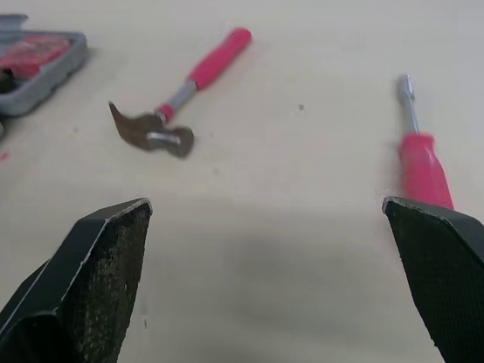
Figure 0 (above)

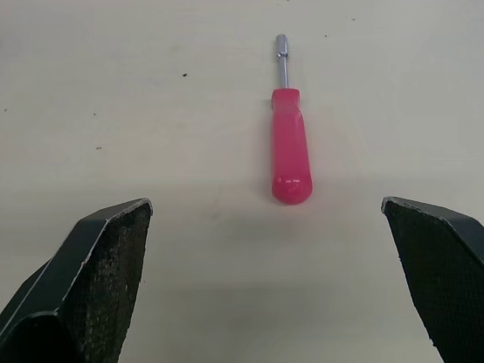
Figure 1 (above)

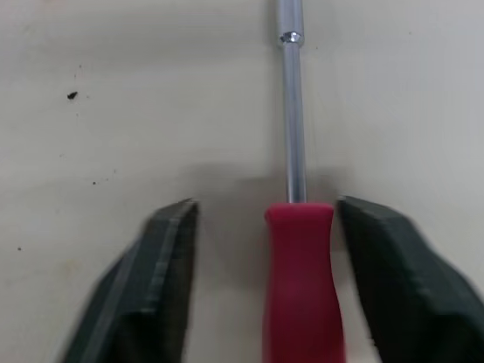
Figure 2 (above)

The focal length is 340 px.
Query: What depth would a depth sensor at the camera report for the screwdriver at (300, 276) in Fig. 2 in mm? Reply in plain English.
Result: Its depth is about 88 mm.
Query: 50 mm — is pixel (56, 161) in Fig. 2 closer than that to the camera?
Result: nope
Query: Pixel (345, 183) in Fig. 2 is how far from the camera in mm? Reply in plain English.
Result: I'd estimate 103 mm.
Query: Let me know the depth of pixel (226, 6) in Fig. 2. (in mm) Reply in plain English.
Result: It's 121 mm away.
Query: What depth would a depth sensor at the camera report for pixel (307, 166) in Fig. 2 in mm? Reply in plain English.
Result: Approximately 105 mm.
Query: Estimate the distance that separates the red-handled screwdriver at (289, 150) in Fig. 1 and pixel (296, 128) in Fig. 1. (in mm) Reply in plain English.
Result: About 19 mm apart.
